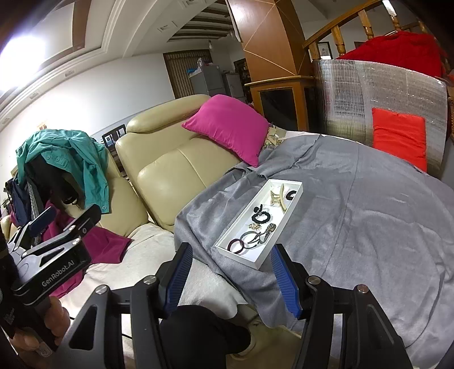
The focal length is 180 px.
What's the distance from my viewpoint to the small gold brooch at x=255, y=226? Use inches. Just the number. Answer: 21.0
How far does the pink cushion at x=227, y=127 lie from the point of view of this shot? Use inches. Just the number. Answer: 29.1
How far is the beige leather sofa at x=170, y=158 from me, looking through this camera? Use inches. Just the number. Answer: 29.0
delta depth the spot at pixel x=145, y=85 vs the white rectangular tray at x=285, y=209? Use inches. Just the number. Answer: 104.4
Need depth of the grey cloth at x=355, y=204 from the camera. Use inches. Just the number. Answer: 19.1
